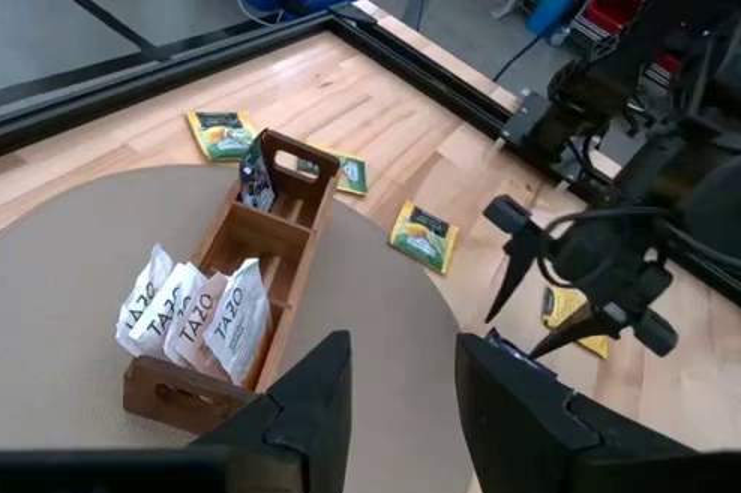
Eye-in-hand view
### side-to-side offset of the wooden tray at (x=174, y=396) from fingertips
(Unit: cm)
Left by 12 centimeters.

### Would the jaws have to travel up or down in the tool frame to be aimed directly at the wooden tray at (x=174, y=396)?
Down.

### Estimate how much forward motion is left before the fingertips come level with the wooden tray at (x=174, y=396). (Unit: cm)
14 centimeters.

